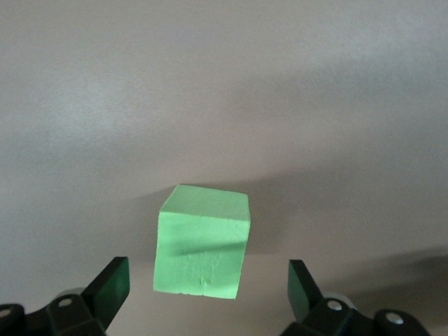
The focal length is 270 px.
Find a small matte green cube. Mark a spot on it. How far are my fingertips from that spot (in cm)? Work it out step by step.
Where the fingertips would meet: at (209, 273), depth: about 16.4 cm
Small matte green cube: at (203, 241), depth: about 17.9 cm
Forward = object depth - fingertip depth = 17.9 - 16.4 = 1.5 cm
Right of the fingertips: about -0.5 cm
Down from the fingertips: about -1.5 cm
Total distance = sqrt(forward^2 + right^2 + down^2) = sqrt(1.5^2 + (-0.5)^2 + (-1.5)^2) = 2.2 cm
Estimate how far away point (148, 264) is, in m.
0.25
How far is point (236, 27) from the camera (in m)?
0.20
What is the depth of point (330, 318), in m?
0.10
